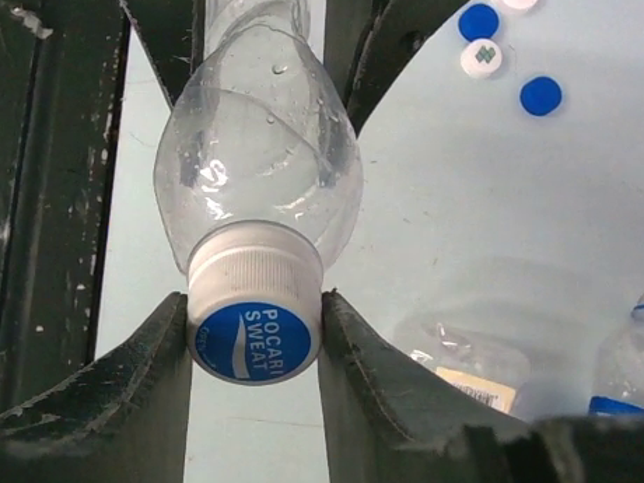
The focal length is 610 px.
If the bottle near (258, 171) and the blue cap near (480, 17) traded places, would the blue cap near (480, 17) end up to the left or right of the bottle near (258, 171)?
Answer: left
If the robot pushed the bottle near (258, 171) sideways toward the blue cap near (480, 17), would it push to the left or right, as seen by the camera?
Answer: right
Sorting items by how far they are from the camera, farthest first, does the bottle near (258, 171) come after the blue cap near (480, 17)?
Answer: yes
Would the bottle near (258, 171) need a longer hook than the blue cap near (480, 17) to pull it in to the camera?
Answer: no
